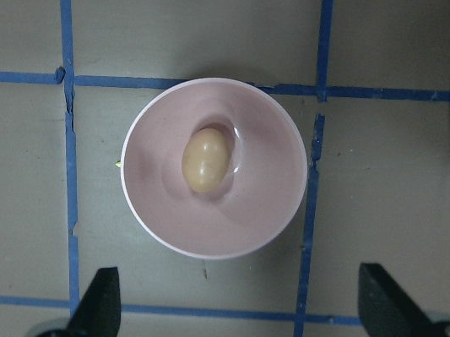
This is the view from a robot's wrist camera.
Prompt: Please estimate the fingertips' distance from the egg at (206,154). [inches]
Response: The egg at (206,154) is 7.1 inches away.

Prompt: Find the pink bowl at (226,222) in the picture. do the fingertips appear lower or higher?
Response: The fingertips are lower in the picture.

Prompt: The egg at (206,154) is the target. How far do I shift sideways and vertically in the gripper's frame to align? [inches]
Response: In the end effector's frame, pointing the fingers straight at the egg at (206,154) calls for a shift of 0.5 inches to the left and 0.8 inches up.

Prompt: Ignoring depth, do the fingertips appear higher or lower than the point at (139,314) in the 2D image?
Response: In the 2D image, the fingertips appear higher than the point at (139,314).

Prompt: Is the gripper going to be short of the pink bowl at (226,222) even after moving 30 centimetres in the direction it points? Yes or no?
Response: no

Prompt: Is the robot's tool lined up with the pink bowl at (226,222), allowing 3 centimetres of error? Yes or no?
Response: no

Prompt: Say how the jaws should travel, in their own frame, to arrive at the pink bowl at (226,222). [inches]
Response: You'd move 0.2 inches to the right, 1.6 inches down and 7.3 inches forward.

